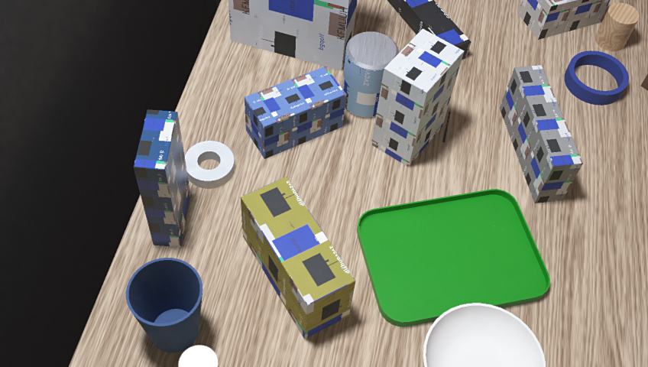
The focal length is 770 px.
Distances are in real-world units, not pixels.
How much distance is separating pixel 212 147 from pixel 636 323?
0.605 m

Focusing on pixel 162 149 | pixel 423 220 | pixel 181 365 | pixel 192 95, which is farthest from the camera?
pixel 192 95

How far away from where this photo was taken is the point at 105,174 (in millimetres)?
1263

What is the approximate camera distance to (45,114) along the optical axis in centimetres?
100.2

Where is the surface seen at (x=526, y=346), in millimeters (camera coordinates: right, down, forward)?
(244, 196, 921)

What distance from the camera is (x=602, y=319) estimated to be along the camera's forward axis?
38.32 inches

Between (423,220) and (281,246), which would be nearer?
(281,246)

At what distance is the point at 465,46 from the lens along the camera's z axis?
119.2cm

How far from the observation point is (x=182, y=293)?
0.915 m

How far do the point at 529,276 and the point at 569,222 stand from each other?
0.365ft

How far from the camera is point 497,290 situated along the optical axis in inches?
38.78

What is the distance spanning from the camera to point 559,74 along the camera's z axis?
47.70 inches

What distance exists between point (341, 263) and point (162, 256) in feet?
0.821

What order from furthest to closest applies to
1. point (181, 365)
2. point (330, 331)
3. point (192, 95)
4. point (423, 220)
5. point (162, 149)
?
point (192, 95), point (423, 220), point (330, 331), point (162, 149), point (181, 365)

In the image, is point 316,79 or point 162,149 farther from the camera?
point 316,79

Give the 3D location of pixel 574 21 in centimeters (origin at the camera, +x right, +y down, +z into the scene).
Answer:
(40.9, -26.4, 125.1)

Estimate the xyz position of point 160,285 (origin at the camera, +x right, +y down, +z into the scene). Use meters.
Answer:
(-0.193, 0.120, 0.901)

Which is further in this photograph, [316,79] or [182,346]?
[316,79]

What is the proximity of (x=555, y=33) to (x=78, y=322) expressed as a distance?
3.031ft

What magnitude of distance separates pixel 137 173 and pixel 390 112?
13.94 inches

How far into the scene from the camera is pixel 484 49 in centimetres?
123.4

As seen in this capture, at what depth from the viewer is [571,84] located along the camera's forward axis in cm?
118.4

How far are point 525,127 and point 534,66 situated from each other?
3.61 inches
